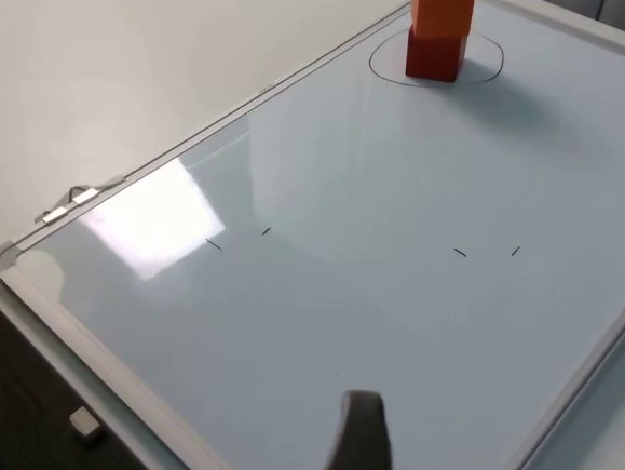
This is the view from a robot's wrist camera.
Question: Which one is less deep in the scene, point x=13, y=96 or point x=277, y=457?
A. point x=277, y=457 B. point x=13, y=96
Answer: A

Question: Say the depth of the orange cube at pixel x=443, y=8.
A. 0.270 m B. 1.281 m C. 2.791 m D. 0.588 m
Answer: D

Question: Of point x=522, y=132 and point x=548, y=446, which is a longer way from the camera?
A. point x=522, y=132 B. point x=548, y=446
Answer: A

